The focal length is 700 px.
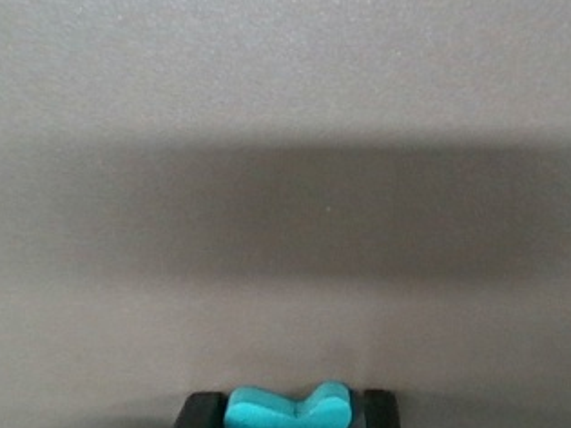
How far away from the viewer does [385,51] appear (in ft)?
0.461

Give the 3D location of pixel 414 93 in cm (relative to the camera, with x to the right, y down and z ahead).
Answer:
(2.7, -2.5, 14.2)

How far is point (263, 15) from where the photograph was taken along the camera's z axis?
14.0cm

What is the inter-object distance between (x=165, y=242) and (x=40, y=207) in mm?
27

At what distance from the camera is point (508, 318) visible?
15.2 cm

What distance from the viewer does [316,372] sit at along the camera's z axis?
0.516 ft

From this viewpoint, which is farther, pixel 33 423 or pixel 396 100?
pixel 33 423

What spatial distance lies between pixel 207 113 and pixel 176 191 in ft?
0.058

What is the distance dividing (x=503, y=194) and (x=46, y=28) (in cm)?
10.0

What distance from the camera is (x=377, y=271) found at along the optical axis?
0.151 m

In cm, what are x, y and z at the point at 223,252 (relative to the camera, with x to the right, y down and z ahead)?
(-1.3, 0.8, 15.2)

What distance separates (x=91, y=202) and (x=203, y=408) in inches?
1.99

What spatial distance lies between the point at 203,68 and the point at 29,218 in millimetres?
49

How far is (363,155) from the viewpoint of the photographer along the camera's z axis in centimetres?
14.6

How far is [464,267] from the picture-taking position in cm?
15.0

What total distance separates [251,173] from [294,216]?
0.043 ft

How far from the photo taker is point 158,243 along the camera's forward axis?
152 millimetres

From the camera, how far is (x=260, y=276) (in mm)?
153

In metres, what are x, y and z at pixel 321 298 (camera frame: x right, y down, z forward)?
(0.008, 0.018, 0.153)
